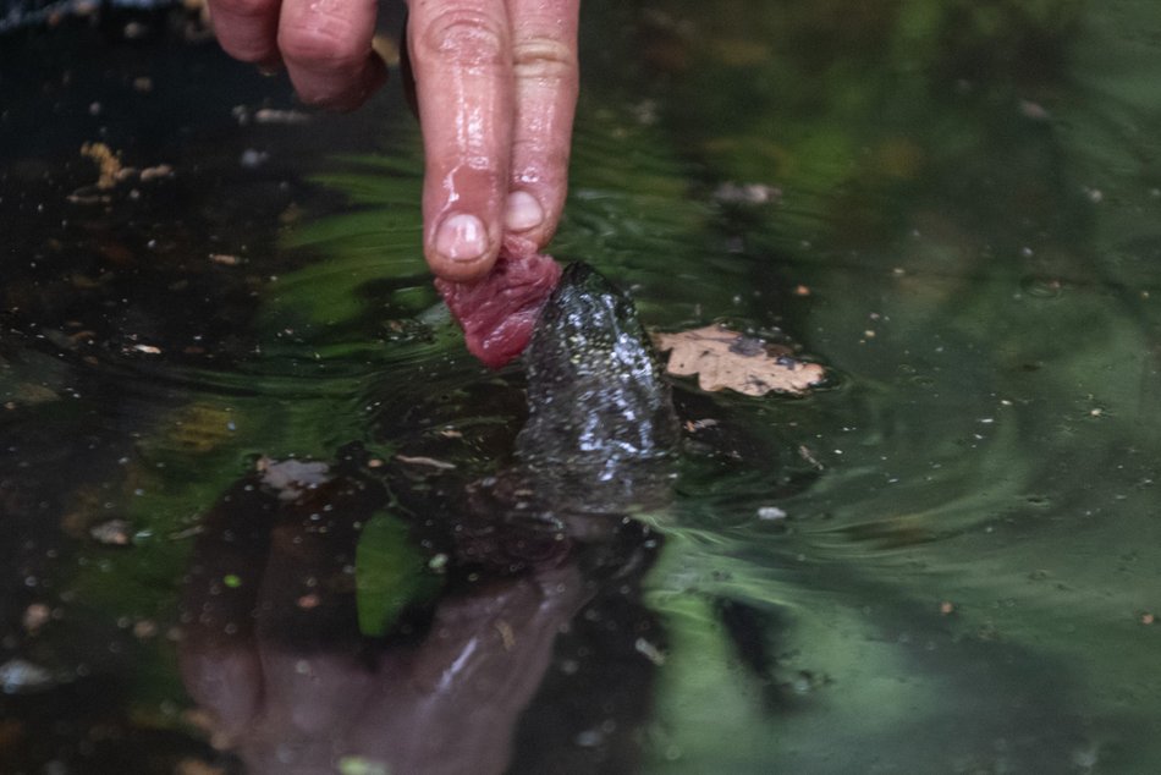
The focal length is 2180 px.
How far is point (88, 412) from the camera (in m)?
0.486
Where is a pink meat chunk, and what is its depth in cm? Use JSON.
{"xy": [502, 302], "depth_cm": 47.7}
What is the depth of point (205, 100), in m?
0.666
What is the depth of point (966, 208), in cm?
62.1
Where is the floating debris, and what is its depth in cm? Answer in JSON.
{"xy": [736, 362], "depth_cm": 52.1}
